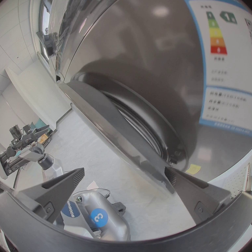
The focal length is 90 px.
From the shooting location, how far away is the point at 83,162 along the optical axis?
93.5 centimetres

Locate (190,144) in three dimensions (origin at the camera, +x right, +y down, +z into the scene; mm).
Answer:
(84, 24, 94)

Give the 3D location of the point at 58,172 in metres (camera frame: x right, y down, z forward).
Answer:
(-0.381, 0.270, 0.367)

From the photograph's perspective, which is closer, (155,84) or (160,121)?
(155,84)

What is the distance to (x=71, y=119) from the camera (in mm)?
2348

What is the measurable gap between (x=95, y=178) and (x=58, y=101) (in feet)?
11.033

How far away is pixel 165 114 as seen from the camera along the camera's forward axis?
0.290 ft

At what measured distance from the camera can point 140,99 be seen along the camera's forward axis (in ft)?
0.323

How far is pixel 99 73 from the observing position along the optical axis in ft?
0.339

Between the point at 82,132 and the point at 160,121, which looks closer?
the point at 160,121

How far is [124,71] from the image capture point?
0.078m

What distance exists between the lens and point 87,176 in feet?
2.512

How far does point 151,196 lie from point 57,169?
0.617m

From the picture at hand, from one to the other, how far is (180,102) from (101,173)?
86.6cm

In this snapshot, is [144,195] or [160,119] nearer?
[160,119]

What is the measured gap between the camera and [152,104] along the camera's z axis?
0.092 metres

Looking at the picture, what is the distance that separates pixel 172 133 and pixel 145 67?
0.085 m

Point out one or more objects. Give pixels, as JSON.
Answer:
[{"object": "energy label", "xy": [236, 65]}]
